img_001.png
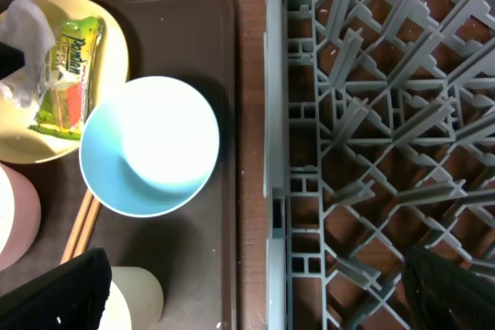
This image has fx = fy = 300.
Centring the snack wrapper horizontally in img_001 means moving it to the right.
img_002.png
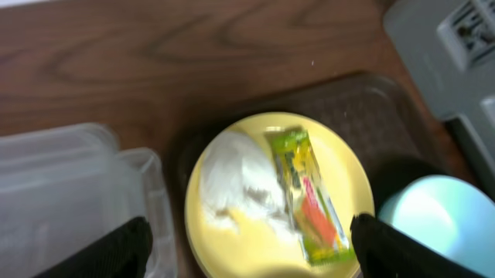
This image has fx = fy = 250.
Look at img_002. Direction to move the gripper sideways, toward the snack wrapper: right.
